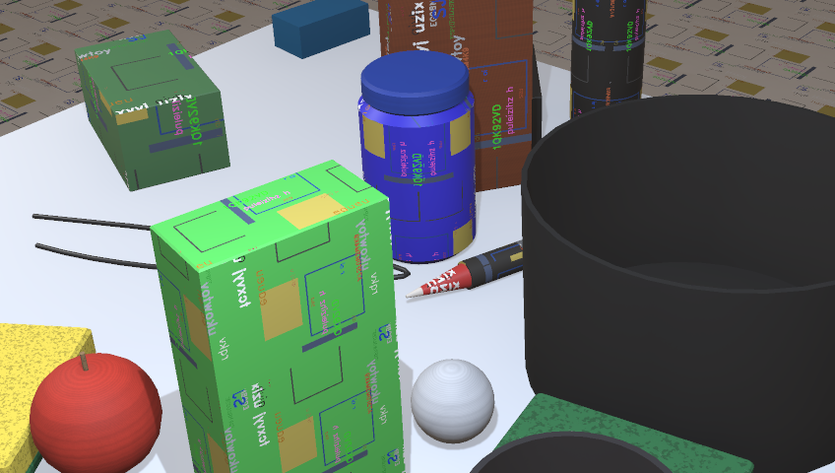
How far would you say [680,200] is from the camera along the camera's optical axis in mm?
733

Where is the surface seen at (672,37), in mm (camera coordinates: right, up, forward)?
(599, 467, 2877)

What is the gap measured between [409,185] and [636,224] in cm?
13.9

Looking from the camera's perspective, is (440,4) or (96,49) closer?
(440,4)

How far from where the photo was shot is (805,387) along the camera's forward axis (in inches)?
22.31

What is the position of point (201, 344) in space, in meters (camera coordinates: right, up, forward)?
(-0.083, -0.041, 0.469)

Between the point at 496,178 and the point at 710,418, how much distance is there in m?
0.308

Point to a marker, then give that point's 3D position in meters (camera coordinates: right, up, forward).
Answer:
(477, 271), at (0.036, -0.021, 0.736)

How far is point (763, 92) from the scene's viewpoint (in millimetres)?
2614

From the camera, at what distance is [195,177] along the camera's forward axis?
87.9 cm

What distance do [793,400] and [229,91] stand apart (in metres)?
0.577

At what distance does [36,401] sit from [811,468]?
1.246 feet

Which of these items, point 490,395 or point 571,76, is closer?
point 490,395

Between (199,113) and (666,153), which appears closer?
(666,153)

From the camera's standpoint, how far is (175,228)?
0.469m

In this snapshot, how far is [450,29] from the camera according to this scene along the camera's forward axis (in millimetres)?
777

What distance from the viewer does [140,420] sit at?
0.594 m

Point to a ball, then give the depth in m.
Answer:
(452, 401), 0.603 m

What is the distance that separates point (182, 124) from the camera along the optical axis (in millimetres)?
858
